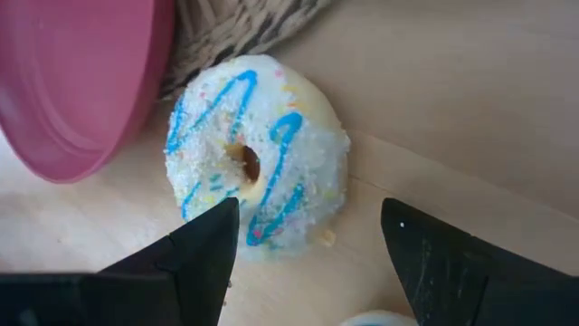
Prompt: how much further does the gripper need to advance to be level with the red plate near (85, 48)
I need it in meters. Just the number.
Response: 0.109

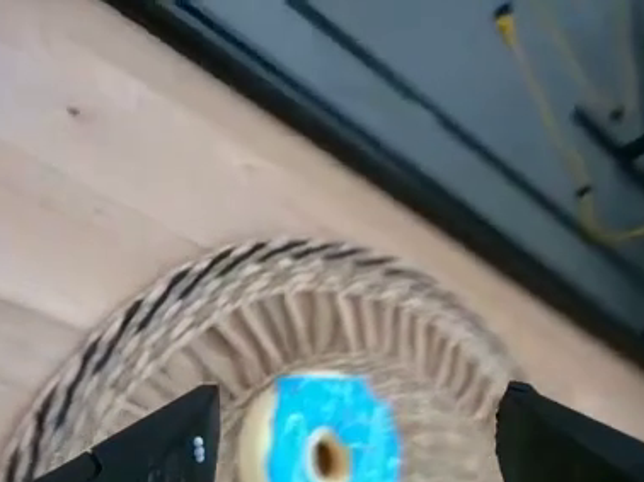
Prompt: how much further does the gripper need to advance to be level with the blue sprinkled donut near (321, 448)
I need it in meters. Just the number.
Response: 0.107

